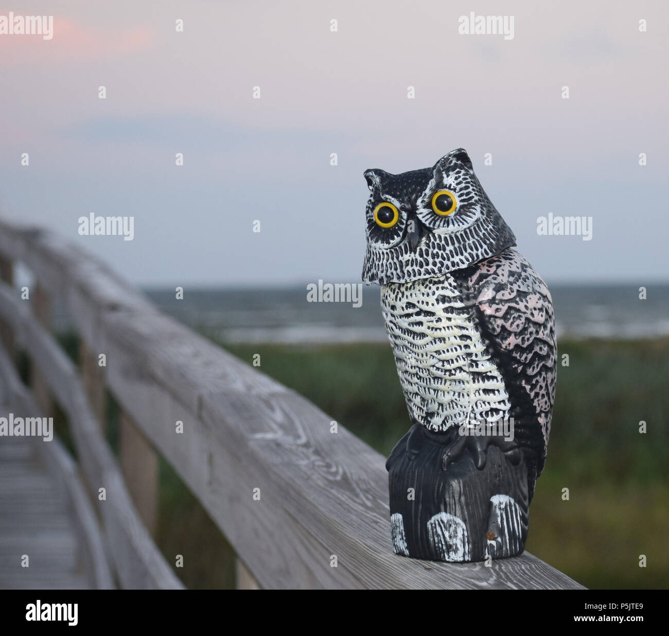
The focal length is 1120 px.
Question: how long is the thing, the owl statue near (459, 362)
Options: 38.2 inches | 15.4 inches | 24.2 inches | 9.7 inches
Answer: 15.4 inches

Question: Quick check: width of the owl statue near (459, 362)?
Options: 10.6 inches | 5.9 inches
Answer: 5.9 inches

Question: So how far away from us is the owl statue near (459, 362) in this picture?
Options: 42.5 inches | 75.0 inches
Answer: 42.5 inches

